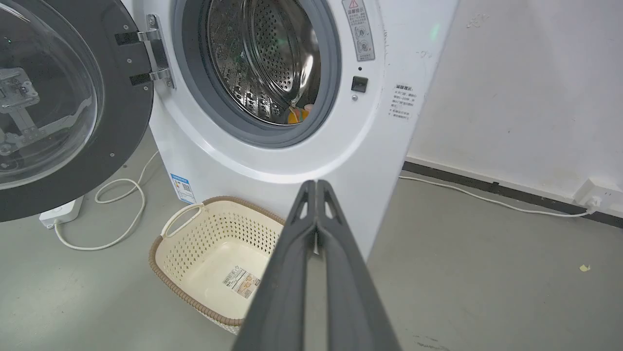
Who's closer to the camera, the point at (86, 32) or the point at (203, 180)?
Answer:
the point at (86, 32)
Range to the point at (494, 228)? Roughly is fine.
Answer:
763 millimeters
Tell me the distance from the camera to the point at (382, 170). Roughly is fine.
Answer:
408 millimeters
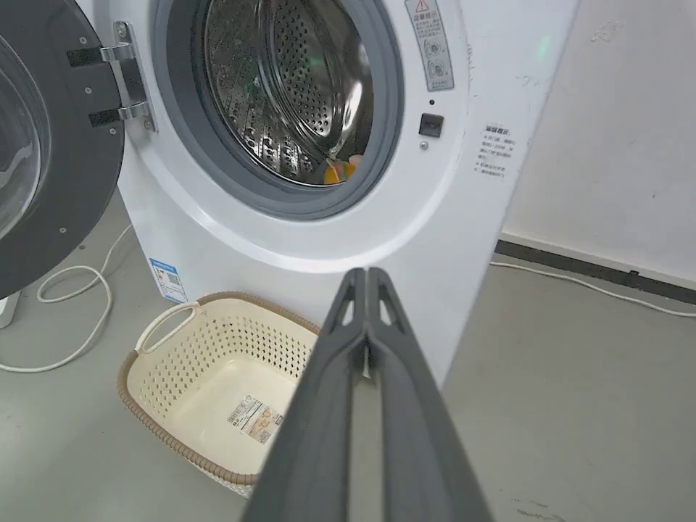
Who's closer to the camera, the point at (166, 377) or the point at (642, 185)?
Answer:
the point at (166, 377)
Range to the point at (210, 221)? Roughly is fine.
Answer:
581 millimeters
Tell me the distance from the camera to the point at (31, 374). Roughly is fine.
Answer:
654 millimeters
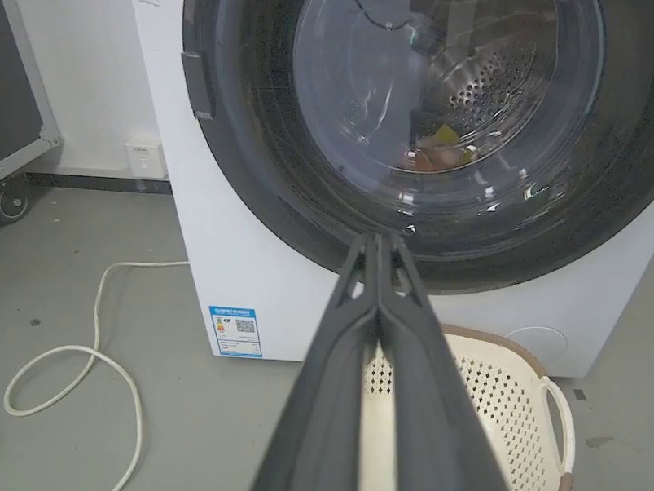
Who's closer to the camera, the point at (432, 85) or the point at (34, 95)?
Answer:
the point at (432, 85)
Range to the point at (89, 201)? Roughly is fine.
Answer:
1165 millimeters
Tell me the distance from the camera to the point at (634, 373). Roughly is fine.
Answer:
636 millimeters
